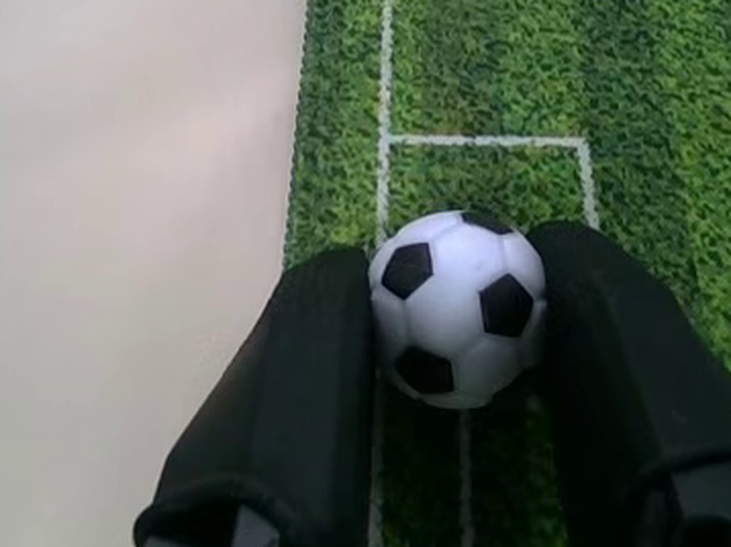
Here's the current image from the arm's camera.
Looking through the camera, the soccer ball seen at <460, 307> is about eight centimetres away.
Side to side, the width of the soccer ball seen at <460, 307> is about two centimetres.
